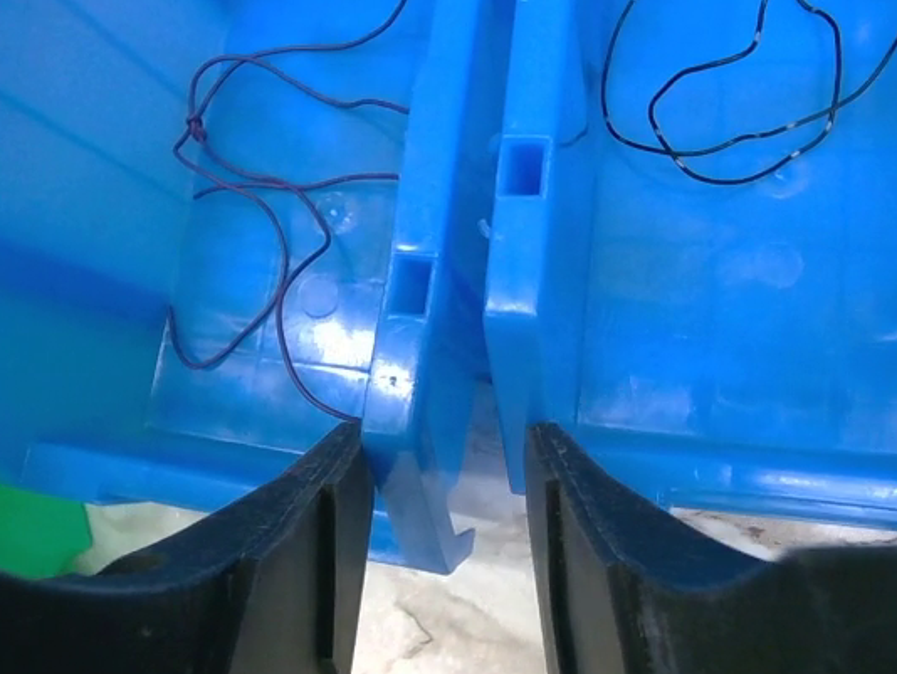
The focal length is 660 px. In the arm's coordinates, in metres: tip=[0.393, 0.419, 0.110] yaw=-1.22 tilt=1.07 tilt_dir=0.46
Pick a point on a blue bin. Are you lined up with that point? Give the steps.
Blue bin: pixel (780, 345)
Where the gripper would land if lowered straight down: (449, 440)
Error right in the image ≈ 0.093 m
Error up in the image ≈ 0.034 m
Image right, in the arm's axes = (cos(yaw), sin(yaw)) = (cos(-1.22), sin(-1.22)) = (0.344, -0.939)
Image up, in the arm's axes = (-sin(yaw), cos(yaw)) = (0.939, 0.344)
Move = error right × image right + error up × image up = 0.093 × (0.344, -0.939) + 0.034 × (0.939, 0.344) = (0.064, -0.076) m
Target = tip + move = (0.393, 0.419) + (0.064, -0.076) = (0.457, 0.343) m
Distance to move = √(0.064² + (-0.076)²) = 0.099 m
Lined up (within 0.02 m)? 0.099 ≥ 0.02, so no
